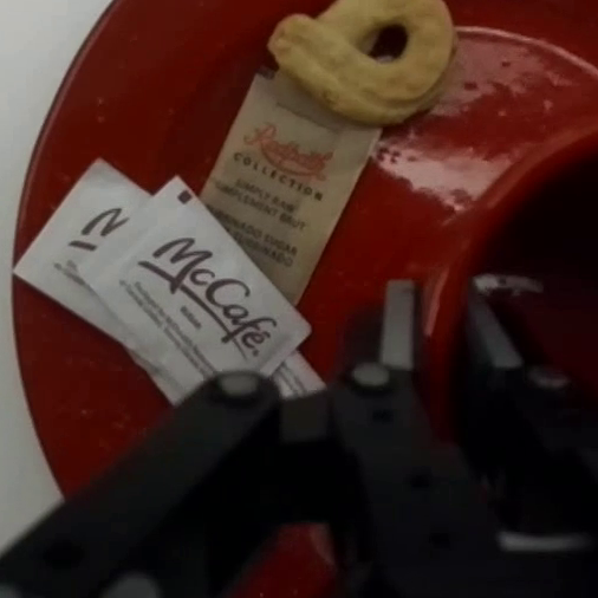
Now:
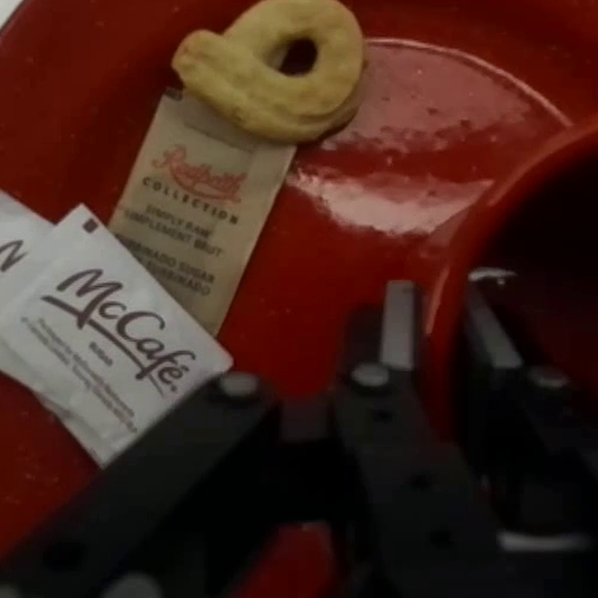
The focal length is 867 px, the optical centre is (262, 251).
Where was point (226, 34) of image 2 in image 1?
[321, 19]
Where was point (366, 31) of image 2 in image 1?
[457, 20]
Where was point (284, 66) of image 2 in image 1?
[374, 51]
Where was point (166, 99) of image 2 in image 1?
[259, 78]
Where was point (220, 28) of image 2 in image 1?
[316, 13]
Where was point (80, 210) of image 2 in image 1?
[176, 182]
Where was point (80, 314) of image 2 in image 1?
[173, 280]
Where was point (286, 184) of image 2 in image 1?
[370, 164]
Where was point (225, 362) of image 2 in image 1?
[303, 330]
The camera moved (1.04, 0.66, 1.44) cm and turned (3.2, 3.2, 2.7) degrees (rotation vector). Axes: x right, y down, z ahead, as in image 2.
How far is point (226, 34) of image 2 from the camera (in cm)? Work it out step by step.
Same point in image 1: (321, 19)
Lens distortion: small
With the camera's turn undone = (321, 19) rotated by (-3.2, -3.2, -2.7) degrees = (262, 69)
Disparity in x = 262 - 226 = 36 px
Pixels from centre = 262 - 262 = 0 px
Depth = (focal length × move right - pixels from centre × move ahead) / disparity = (867 × 1.04 - 0 × 1.44) / 36 = (901.68 - 0) / 36 = 901.68 / 36 = 25.0 cm
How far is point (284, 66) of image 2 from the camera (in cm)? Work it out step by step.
Same point in image 1: (374, 51)
Lens distortion: small
With the camera's turn undone = (374, 51) rotated by (-3.2, -3.2, -2.7) degrees = (316, 98)
Disparity in x = 316 - 284 = 32 px
Pixels from centre = 316 - 262 = 54 px
Depth = (focal length × move right - pixels from centre × move ahead) / disparity = (867 × 1.04 - 54 × 1.44) / 32 = (901.68 - 77.76) / 32 = 823.92 / 32 = 25.7 cm
